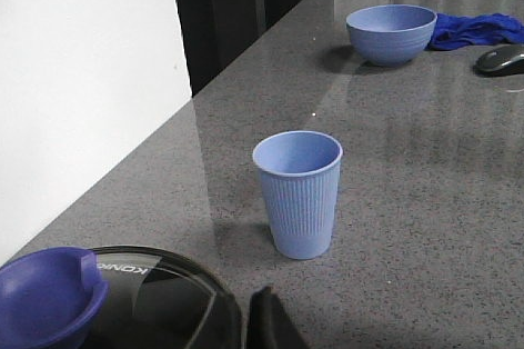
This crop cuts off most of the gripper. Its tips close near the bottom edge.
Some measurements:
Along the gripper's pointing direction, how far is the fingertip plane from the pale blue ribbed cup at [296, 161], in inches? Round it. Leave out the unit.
16
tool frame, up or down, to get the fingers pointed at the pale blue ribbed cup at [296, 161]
down
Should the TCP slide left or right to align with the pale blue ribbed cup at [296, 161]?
right
